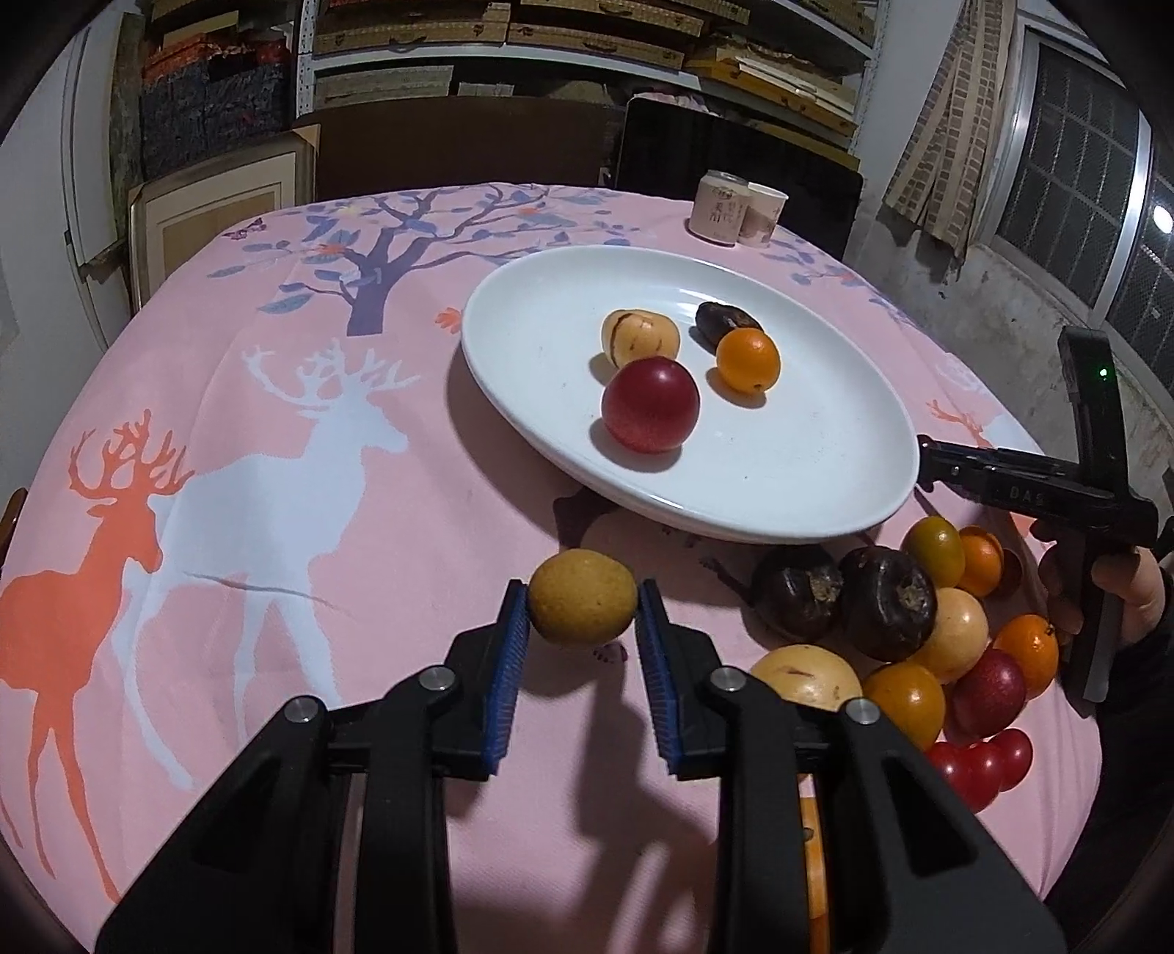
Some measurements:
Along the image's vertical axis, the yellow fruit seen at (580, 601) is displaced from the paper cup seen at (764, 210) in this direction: down.
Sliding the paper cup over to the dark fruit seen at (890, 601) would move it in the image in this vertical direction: down.
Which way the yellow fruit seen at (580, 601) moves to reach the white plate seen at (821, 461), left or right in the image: right.
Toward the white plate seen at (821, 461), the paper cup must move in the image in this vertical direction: down.
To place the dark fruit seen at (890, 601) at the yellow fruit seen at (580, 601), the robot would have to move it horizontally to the left in the image.
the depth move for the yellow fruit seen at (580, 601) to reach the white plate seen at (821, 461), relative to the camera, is farther
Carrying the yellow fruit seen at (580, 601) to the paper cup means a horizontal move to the right in the frame.
